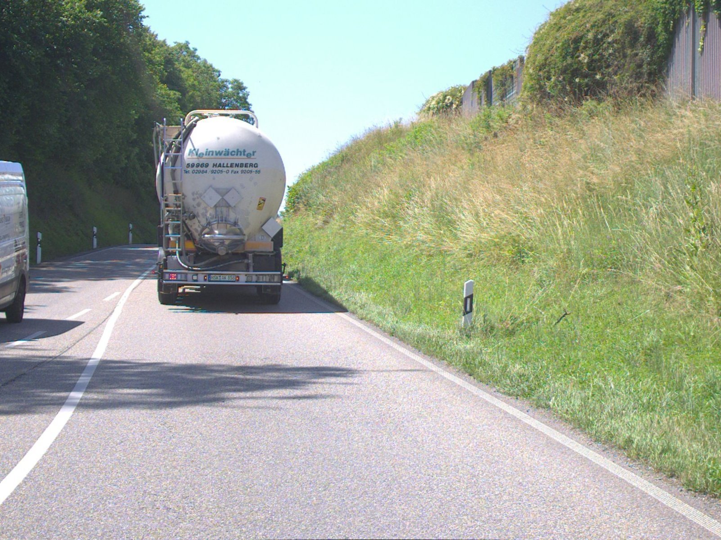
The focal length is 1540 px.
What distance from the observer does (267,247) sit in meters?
29.9

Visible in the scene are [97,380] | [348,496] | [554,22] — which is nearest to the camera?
[348,496]

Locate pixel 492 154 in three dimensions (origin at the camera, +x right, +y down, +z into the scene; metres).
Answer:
(3.40, -2.96, 39.66)

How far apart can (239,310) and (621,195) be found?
24.2ft

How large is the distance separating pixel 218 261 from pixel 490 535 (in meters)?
21.7

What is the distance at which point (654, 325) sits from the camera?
59.8 ft

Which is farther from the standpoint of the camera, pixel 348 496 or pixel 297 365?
pixel 297 365

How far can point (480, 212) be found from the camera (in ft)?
110

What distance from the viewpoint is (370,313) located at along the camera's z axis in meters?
27.8

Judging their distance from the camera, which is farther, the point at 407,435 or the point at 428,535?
the point at 407,435

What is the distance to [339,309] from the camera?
29044 millimetres

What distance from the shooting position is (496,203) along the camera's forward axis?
32.4 meters

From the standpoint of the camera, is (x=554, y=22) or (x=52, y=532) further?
(x=554, y=22)

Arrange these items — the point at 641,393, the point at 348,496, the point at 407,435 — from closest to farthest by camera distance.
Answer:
1. the point at 348,496
2. the point at 407,435
3. the point at 641,393

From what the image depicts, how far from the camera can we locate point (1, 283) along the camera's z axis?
74.9 feet

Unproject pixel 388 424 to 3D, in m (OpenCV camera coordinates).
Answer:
(0.23, 1.27, 12.80)

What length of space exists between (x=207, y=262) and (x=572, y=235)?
7.64 m

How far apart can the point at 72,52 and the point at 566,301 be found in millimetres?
39148

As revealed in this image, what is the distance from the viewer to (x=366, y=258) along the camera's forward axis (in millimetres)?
40486

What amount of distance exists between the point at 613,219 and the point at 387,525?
17513mm

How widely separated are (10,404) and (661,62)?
90.8 feet

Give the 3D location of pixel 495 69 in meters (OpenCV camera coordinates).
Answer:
(5.43, -7.99, 61.86)

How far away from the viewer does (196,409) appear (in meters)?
13.9
